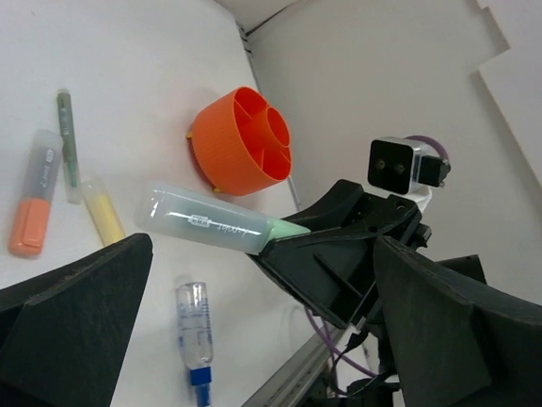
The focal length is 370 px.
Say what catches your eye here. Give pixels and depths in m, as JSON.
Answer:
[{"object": "marker", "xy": [216, 220], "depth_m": 0.178}, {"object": "grey-green pen", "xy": [69, 143], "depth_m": 0.358}]

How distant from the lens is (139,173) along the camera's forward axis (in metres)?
0.432

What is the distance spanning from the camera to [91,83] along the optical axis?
0.414 m

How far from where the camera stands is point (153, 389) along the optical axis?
0.357m

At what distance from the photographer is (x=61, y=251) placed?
32.4 cm

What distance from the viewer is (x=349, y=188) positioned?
282mm

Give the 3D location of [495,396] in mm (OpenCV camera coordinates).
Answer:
(43, 37, 70)

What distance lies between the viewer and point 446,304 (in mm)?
87

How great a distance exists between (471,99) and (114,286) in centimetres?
79.0

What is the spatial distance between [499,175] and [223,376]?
627mm

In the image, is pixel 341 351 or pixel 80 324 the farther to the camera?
pixel 341 351

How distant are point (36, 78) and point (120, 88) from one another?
106 mm

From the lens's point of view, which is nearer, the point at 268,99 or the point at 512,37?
the point at 512,37

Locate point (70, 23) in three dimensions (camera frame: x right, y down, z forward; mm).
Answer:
(-229, -205, 414)

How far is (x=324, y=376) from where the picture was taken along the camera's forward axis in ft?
2.064

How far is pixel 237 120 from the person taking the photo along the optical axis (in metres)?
0.513

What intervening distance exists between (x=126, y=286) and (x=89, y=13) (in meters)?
0.447

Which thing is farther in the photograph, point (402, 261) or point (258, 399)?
point (258, 399)
